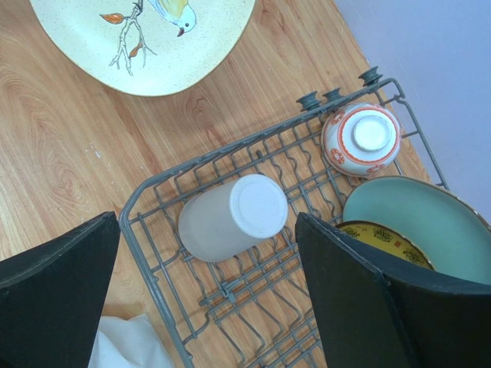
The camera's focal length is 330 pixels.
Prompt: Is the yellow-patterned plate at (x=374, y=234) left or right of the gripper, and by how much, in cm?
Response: About 20.4 cm right.

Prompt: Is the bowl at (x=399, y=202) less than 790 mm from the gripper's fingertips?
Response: yes

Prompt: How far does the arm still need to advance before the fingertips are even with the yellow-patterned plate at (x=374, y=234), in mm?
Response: Around 128 mm forward.

